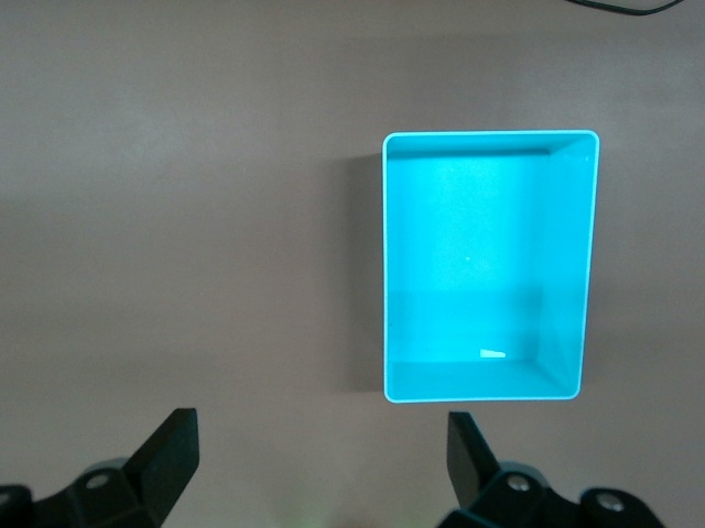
1. Distance of the point at column 242, row 473 from the lens in inches? Number only.
25.1
2. If I'm looking through this camera, how far away is the point at column 252, row 334 in inches? Number only.
23.8
3. Estimate how far the point at column 242, row 473 lies from the point at column 61, row 36 in the physical scene. In inches, please. Number only.
25.7
4. Estimate depth: the point at column 61, row 36. In inches, please. Number only.
21.6
5. What is the depth value of the point at column 424, row 69 in inches? Number only.
21.6
6. I need to know: is the point at column 288, row 219 over 40 inches from the camera? (yes/no)
No.
